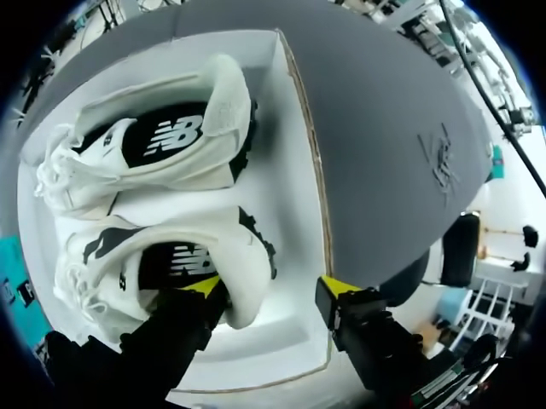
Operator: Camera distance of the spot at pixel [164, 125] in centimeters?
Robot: ~12.8 cm
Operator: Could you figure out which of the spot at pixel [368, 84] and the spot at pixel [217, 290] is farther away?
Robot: the spot at pixel [368, 84]
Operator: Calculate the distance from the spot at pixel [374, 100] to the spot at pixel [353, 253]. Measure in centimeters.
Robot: ~25.5 cm
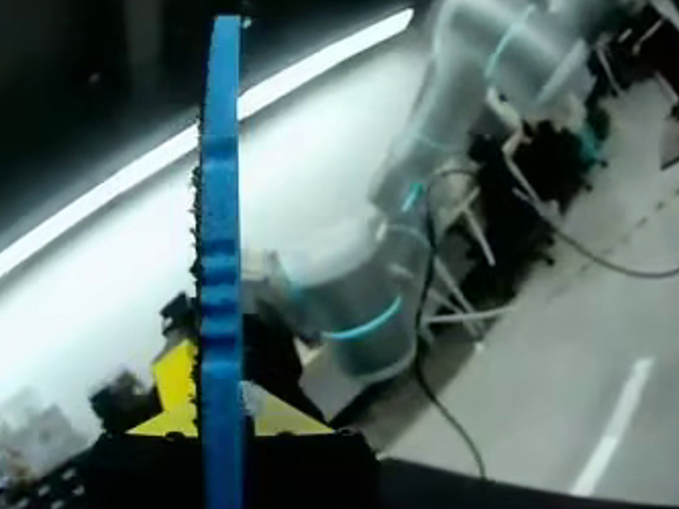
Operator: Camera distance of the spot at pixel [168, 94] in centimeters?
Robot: ~303.1 cm
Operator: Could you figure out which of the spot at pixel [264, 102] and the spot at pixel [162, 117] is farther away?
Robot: the spot at pixel [264, 102]
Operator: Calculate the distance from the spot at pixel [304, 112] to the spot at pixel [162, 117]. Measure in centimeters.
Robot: ~130.8 cm
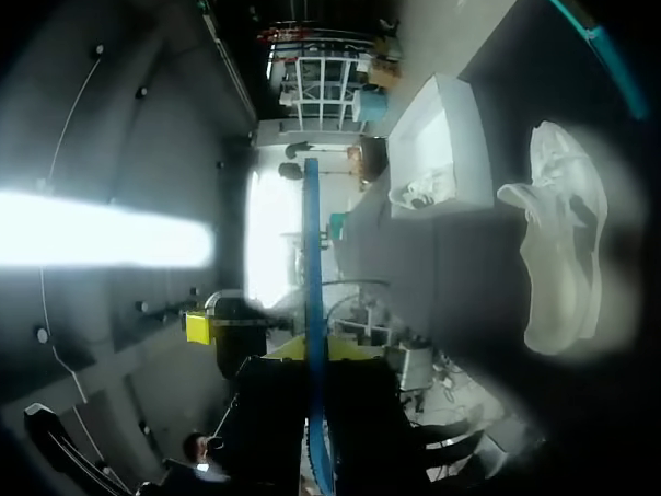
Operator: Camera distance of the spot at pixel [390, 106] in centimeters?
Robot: ~294.3 cm
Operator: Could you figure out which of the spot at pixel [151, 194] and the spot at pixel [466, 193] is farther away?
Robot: the spot at pixel [151, 194]
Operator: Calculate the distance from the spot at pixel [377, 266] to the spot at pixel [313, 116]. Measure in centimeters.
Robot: ~441.2 cm
